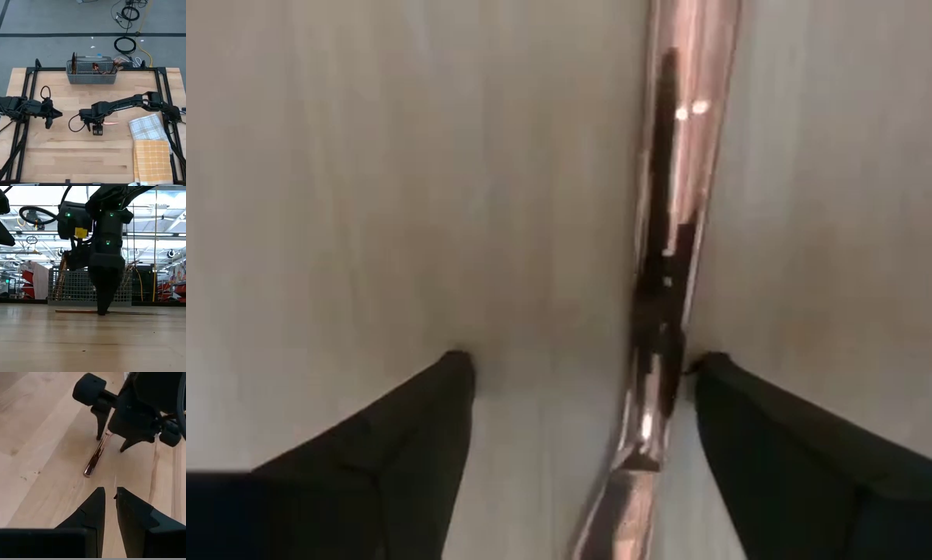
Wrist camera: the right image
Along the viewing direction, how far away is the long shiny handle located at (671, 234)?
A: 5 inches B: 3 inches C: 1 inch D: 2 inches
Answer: B
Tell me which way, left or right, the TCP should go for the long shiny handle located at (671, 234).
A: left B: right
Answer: B
